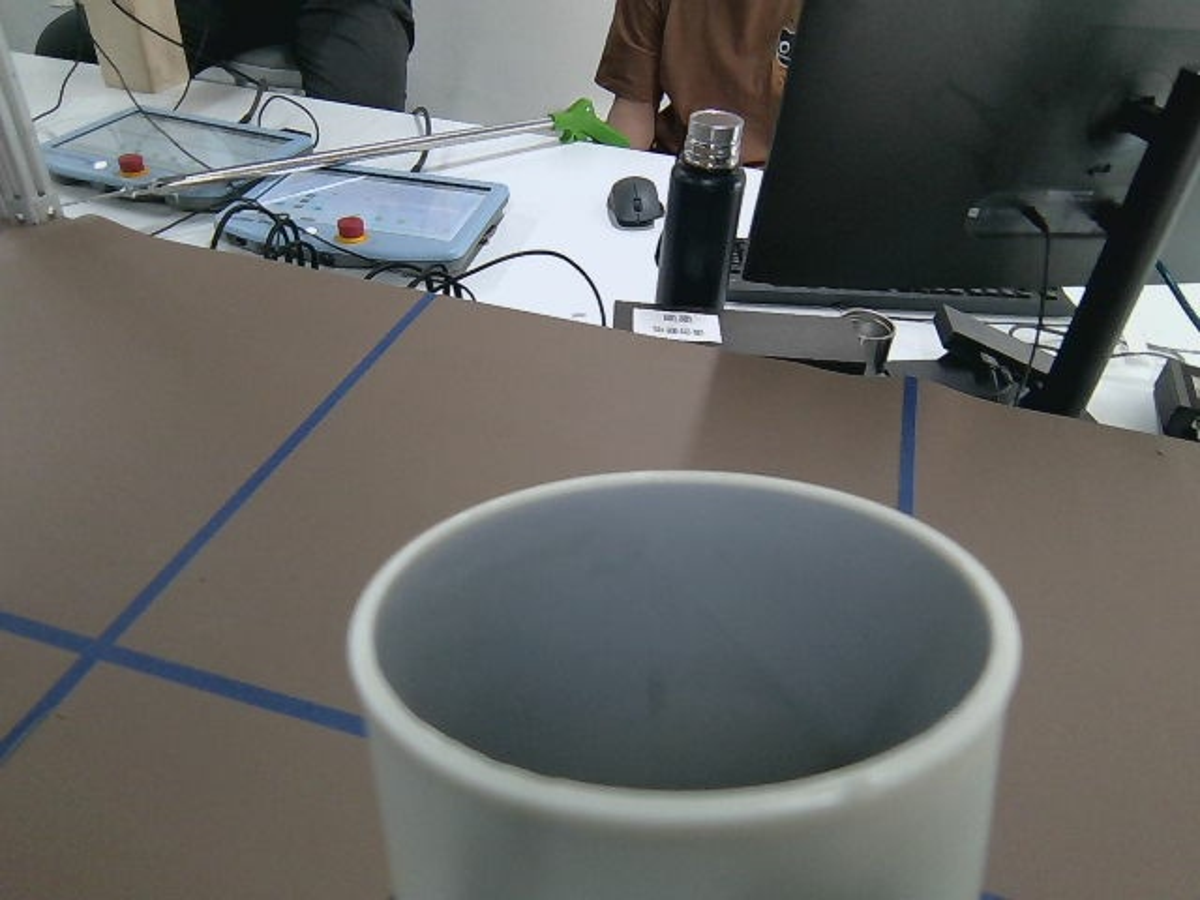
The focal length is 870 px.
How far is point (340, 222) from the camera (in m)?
0.952
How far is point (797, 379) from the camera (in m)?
0.673
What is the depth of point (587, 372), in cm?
66.2
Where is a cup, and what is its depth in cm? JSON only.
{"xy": [647, 685], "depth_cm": 16.3}
